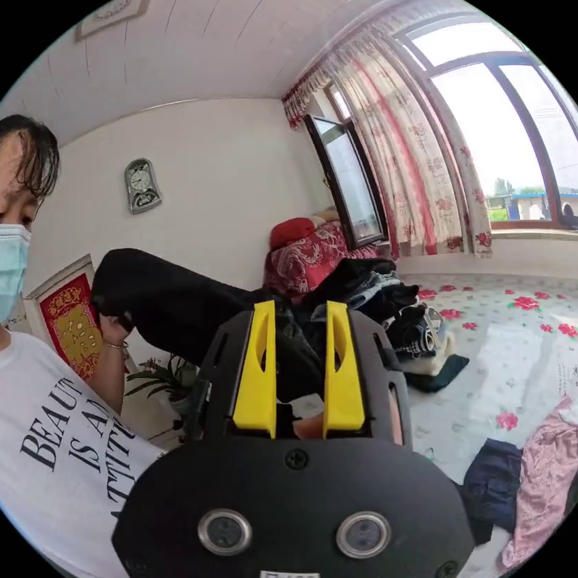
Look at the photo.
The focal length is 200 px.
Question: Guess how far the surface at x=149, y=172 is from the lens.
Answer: 152.1cm

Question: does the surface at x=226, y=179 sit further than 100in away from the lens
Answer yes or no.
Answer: No

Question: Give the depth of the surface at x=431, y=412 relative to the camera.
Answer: 52.4cm

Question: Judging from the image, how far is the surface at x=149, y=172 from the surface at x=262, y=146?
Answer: 131.7cm

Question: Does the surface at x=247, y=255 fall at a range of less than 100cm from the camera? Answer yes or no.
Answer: No

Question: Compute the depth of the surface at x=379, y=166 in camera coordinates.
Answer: 184.6cm

